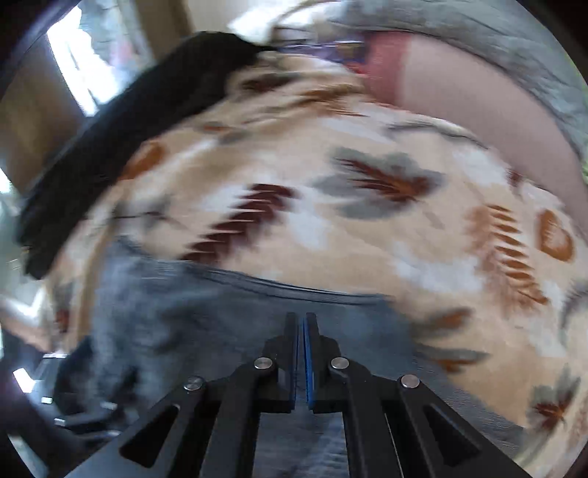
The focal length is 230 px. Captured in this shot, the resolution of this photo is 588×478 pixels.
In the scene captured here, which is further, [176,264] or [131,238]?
[131,238]

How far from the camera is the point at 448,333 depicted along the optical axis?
0.508 feet

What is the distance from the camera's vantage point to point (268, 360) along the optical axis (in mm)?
76

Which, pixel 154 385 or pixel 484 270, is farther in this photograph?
pixel 484 270

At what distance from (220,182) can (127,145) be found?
26.4 cm

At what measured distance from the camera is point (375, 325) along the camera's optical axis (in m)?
0.150

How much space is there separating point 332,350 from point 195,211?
21.0 centimetres

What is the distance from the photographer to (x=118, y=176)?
0.288 meters

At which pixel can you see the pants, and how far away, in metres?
(191, 324), 0.141 metres

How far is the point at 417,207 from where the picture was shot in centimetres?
21.4

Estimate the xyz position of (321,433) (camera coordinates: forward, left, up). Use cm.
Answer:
(12.0, -1.7, -12.0)

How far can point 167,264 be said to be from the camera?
6.49 inches

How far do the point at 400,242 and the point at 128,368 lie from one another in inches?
10.18

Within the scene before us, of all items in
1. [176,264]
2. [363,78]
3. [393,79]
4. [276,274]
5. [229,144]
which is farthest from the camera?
[363,78]

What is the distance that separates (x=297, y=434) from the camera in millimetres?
121

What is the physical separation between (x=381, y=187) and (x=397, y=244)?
0.241 ft

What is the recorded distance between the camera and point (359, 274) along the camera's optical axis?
0.186 m

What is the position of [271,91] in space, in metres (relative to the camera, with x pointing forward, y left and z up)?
(0.357, 0.051, 0.328)
